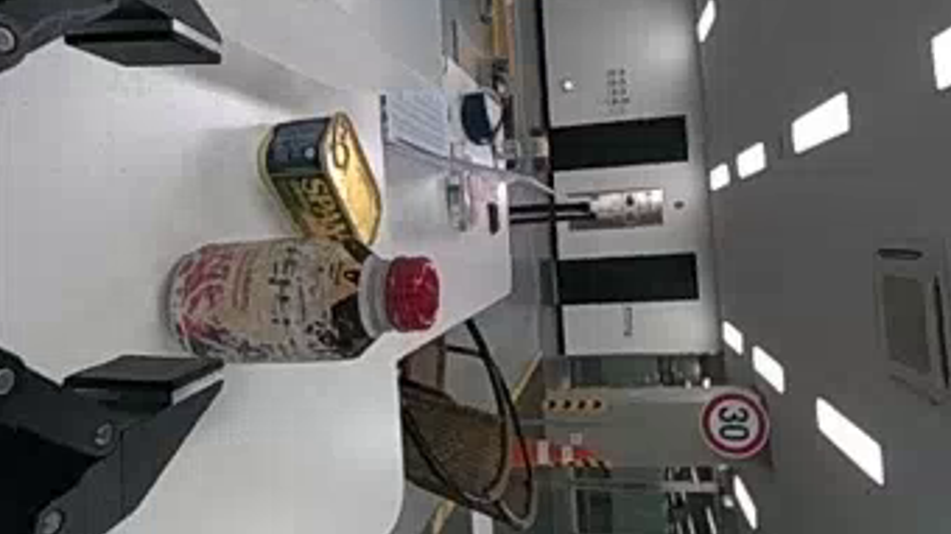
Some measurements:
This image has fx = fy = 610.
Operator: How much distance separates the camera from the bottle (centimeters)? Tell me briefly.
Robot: 28.9 cm or so.
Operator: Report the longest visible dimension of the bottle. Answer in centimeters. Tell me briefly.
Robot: About 13.4 cm.
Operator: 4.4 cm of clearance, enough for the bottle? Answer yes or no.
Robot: no
